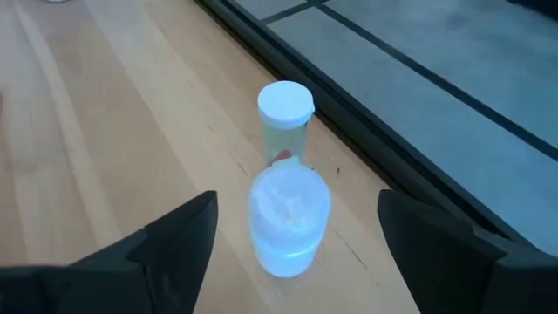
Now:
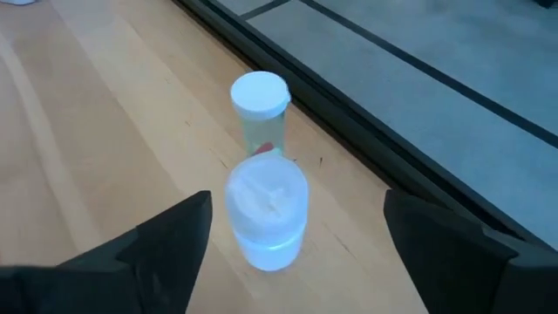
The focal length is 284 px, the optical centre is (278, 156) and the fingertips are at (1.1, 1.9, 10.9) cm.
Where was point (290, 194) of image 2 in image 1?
[310, 204]
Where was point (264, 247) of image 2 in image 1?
[281, 254]
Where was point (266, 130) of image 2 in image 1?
[288, 139]
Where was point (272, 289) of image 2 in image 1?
[284, 295]
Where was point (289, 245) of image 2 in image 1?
[304, 254]
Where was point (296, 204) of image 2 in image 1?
[317, 215]
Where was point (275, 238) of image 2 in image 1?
[293, 246]
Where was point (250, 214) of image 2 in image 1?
[272, 222]
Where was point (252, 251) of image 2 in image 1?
[269, 257]
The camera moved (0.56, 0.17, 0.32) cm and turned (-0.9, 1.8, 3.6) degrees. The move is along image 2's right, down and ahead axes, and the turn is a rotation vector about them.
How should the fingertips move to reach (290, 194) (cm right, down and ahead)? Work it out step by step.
In image 1: (310, 204)
Lens distortion: small
Without the rotation = (310, 204) rotated by (0.9, -1.8, -3.6) degrees = (304, 197)
Disparity in x = 304 - 290 = 14 px
Pixels from centre = 304 - 278 = 26 px
Depth = (focal length × move right - pixels from centre × move ahead) / disparity = (284 × 0.56 - 26 × 0.32) / 14 = (159.04 - 8.32) / 14 = 150.72 / 14 = 10.8 cm
Right of the camera = (x - centre x) × depth / focal length = (290 - 278) × 10.8 / 284 = 0.5 cm
Down from the camera = (y - centre y) × depth / focal length = (194 - 156) × 10.8 / 284 = 1.4 cm
From the fingertips = (right, down, depth) - fingertips = (0.5, 1.4, 10.8) - (1.1, 1.9, 10.9) = (-0.6, -0.5, -0.1) cm
Would the fingertips close on that exact spot? yes
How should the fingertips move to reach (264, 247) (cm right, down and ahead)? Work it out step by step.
In image 1: (281, 254)
Lens distortion: small
Without the rotation = (281, 254) rotated by (0.9, -1.8, -3.6) degrees = (278, 249)
Disparity in x = 278 - 264 = 14 px
Pixels from centre = 278 - 278 = 0 px
Depth = (focal length × move right - pixels from centre × move ahead) / disparity = (284 × 0.56 - 0 × 0.32) / 14 = (159.04 - 0) / 14 = 159.04 / 14 = 11.4 cm
Right of the camera = (x - centre x) × depth / focal length = (264 - 278) × 11.4 / 284 = -0.6 cm
Down from the camera = (y - centre y) × depth / focal length = (247 - 156) × 11.4 / 284 = 3.7 cm
From the fingertips = (right, down, depth) - fingertips = (-0.6, 3.7, 11.4) - (1.1, 1.9, 10.9) = (-1.7, 1.8, 0.5) cm
Would the fingertips close on that exact spot? no
